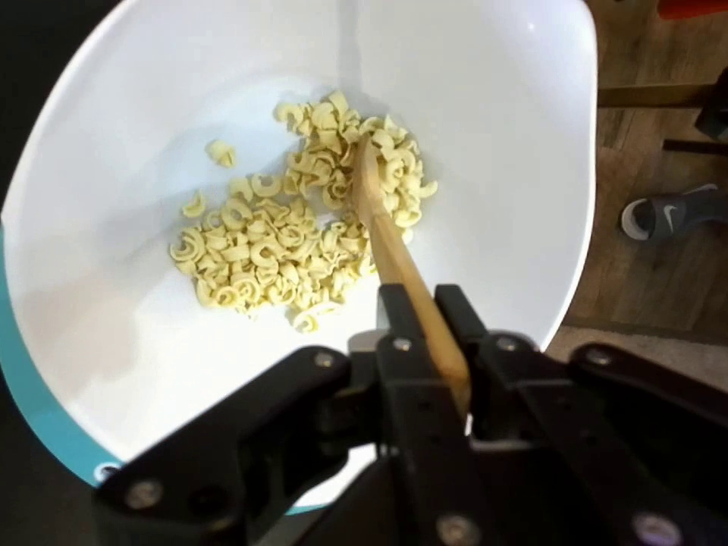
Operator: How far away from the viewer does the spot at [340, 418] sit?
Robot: around 0.121 m
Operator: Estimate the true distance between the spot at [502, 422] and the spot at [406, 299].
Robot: around 0.051 m
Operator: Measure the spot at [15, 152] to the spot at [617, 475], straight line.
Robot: around 0.387 m
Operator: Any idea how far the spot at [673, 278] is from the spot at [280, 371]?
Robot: around 1.731 m
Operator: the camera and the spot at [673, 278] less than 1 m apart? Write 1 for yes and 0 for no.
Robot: 0
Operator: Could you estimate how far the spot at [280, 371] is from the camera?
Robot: around 0.116 m
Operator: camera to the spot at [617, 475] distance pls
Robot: around 0.081 m
